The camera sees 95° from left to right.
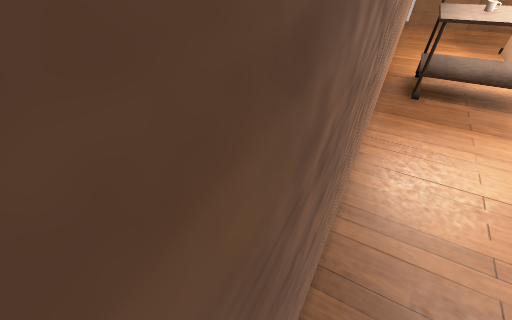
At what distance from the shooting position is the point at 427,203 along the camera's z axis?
170.4 centimetres

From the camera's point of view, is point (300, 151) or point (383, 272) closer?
point (300, 151)

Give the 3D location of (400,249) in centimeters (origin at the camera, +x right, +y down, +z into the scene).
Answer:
(89.6, 55.5, 146.4)

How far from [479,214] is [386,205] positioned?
597 millimetres

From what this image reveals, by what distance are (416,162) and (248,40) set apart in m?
2.386

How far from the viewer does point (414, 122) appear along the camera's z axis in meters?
2.443

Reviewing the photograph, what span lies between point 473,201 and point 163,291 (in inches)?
90.39

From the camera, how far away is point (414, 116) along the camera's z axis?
2.523 m

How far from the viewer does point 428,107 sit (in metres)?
2.641

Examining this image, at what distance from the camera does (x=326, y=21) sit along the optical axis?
0.117 metres

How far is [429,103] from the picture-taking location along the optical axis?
8.864 ft

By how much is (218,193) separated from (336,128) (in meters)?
0.233

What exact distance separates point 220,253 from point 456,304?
1720 mm

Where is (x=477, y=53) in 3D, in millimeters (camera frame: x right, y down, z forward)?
(3500, -1683, 3731)

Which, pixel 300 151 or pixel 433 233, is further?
pixel 433 233

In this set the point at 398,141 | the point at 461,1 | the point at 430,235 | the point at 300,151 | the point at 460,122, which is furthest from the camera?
the point at 461,1

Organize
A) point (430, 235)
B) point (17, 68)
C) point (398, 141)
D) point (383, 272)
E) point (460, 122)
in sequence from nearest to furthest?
point (17, 68), point (383, 272), point (430, 235), point (398, 141), point (460, 122)

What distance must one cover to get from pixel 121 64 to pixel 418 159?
245.9cm

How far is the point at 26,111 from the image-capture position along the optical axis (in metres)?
0.027

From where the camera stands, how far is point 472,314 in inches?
47.21

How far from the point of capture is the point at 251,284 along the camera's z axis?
5.66 inches

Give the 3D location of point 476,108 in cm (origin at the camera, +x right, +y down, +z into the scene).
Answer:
(241.1, -56.3, 258.2)

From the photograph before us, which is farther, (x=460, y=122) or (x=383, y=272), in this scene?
(x=460, y=122)
